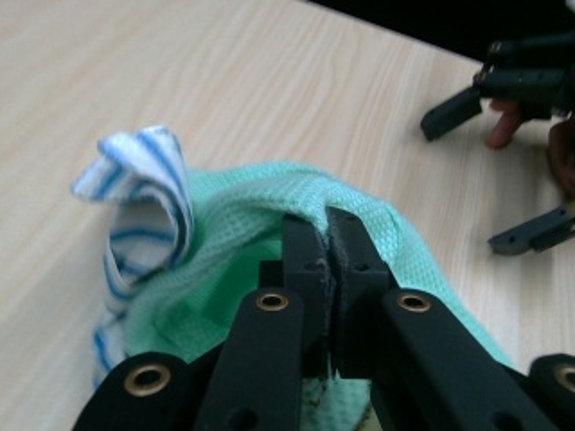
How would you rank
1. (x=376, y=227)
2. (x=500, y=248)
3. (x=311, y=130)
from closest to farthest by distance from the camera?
(x=376, y=227)
(x=500, y=248)
(x=311, y=130)

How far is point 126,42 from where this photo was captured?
0.290 m

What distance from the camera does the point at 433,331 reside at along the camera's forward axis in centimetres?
6.3

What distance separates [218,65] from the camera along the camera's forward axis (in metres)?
0.291

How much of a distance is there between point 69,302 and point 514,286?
23.2 cm

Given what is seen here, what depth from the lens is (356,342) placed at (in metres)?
0.078

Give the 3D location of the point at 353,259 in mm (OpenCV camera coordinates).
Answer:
(13, 9, 80)

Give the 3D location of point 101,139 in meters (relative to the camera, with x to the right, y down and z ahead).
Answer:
(-0.113, -0.046, 0.234)

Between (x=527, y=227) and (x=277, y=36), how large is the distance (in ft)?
0.774

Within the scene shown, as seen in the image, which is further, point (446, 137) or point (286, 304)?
point (446, 137)

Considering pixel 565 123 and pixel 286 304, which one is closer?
pixel 286 304

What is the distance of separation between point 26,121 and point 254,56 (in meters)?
0.164

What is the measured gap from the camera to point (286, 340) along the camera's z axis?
0.061 m

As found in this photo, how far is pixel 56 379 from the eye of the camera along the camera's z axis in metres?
0.158

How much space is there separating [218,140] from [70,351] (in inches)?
5.61

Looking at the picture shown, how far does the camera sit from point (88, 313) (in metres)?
0.176

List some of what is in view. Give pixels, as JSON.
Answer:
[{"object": "blue-striped cloth", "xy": [141, 193]}]

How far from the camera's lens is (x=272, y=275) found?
8.8 cm
